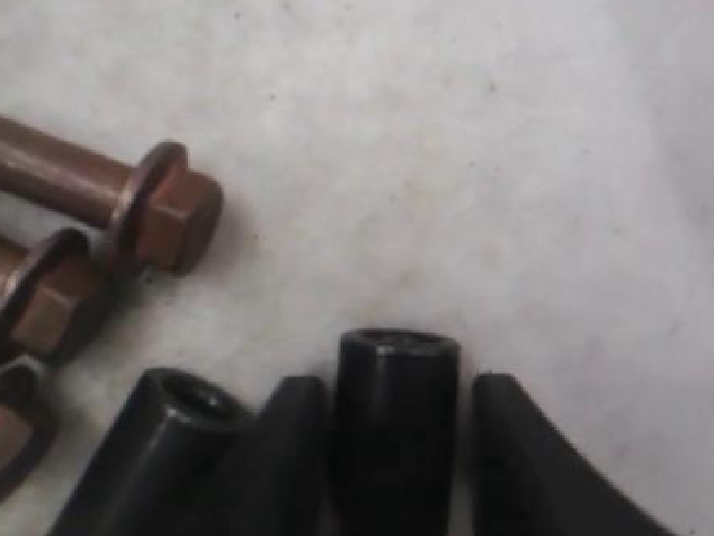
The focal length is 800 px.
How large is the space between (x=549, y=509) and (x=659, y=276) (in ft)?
0.185

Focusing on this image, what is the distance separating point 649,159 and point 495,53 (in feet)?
0.097

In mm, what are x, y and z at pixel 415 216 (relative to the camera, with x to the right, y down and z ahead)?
(9, -8, 123)

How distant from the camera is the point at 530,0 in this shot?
0.121 meters

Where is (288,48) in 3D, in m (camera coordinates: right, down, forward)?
(-0.010, -0.033, 0.121)

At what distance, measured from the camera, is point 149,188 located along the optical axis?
0.108 metres

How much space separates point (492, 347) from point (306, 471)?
40mm

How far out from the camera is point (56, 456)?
0.411 ft

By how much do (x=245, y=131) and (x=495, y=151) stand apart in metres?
0.039

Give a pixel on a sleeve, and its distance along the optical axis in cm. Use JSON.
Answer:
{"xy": [394, 484], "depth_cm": 11.2}

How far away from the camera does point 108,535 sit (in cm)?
11.1

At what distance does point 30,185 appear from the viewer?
0.366 feet

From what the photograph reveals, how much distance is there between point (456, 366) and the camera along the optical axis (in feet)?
0.376

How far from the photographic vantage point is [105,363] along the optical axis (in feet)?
0.408

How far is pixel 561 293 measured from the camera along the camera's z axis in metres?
0.125
